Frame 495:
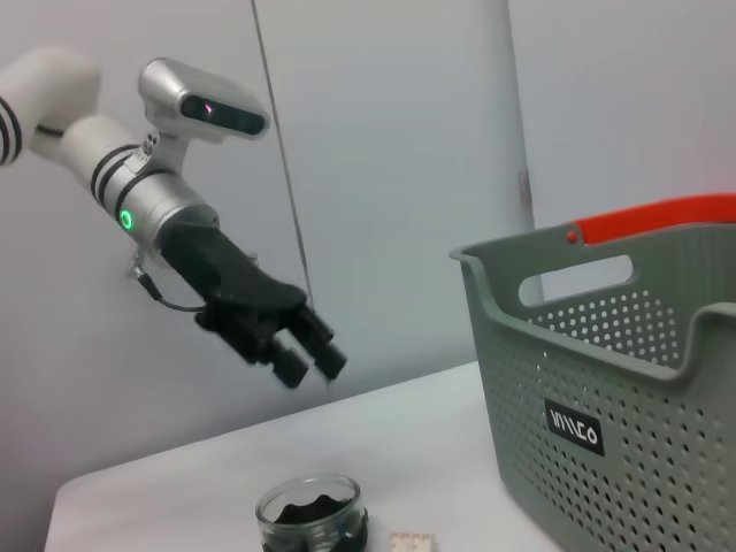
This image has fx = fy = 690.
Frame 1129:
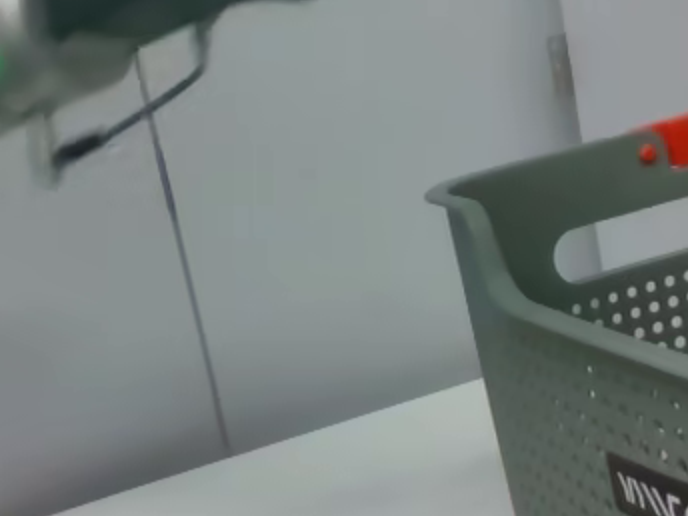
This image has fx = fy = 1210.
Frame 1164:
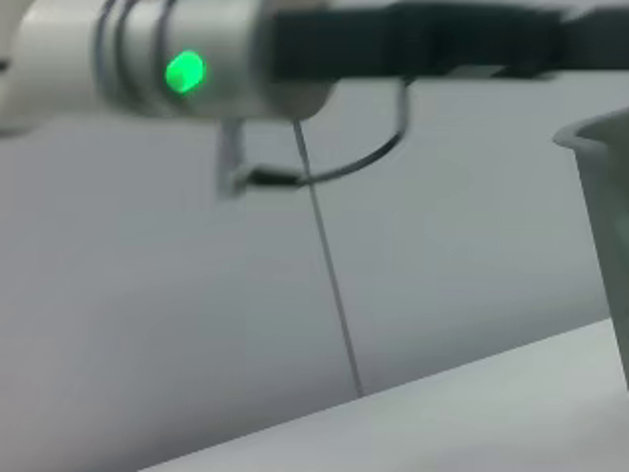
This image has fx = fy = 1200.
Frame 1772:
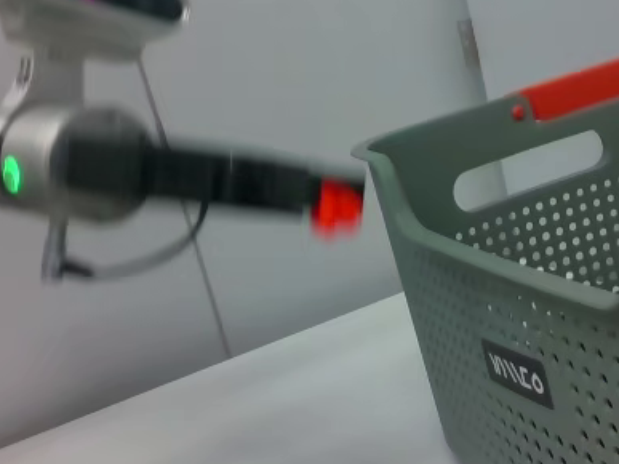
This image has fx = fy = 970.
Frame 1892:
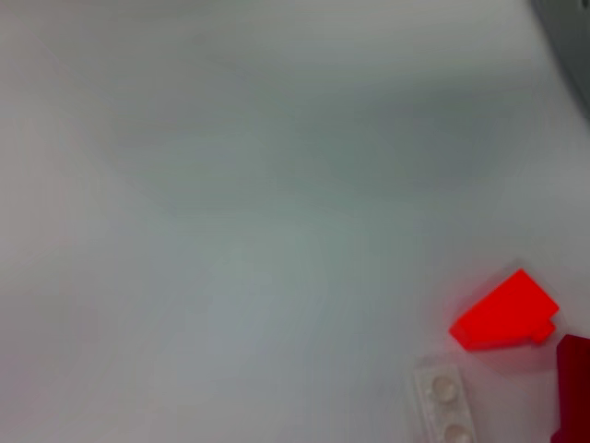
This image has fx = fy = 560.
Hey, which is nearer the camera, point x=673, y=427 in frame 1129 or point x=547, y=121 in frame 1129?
point x=673, y=427 in frame 1129
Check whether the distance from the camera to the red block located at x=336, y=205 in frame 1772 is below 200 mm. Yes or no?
no
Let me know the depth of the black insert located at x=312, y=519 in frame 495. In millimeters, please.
526 mm
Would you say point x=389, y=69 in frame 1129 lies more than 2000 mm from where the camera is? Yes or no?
no
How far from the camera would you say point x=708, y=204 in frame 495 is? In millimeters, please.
594 mm
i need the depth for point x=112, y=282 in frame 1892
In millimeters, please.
229 mm
